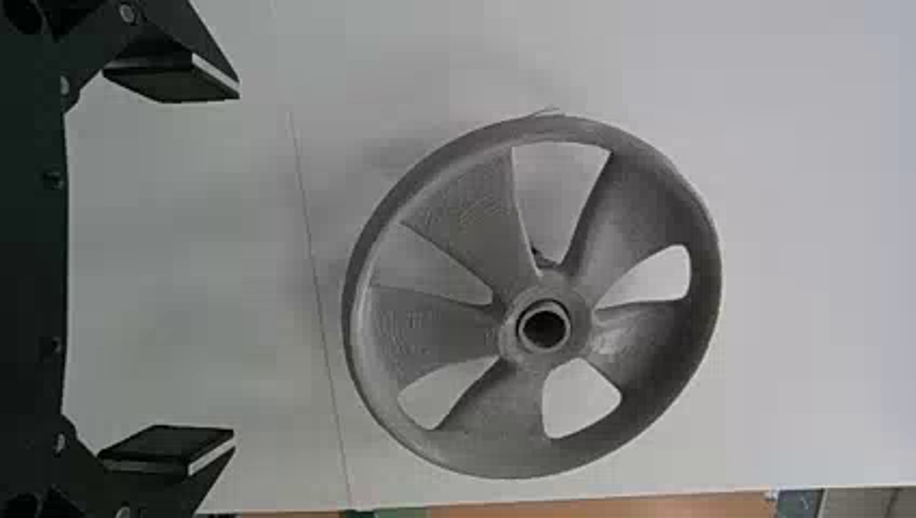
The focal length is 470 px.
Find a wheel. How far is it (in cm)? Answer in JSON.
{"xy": [415, 331], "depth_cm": 34.2}
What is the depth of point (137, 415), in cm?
49.2
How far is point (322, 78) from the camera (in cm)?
38.0
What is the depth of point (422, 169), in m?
0.298
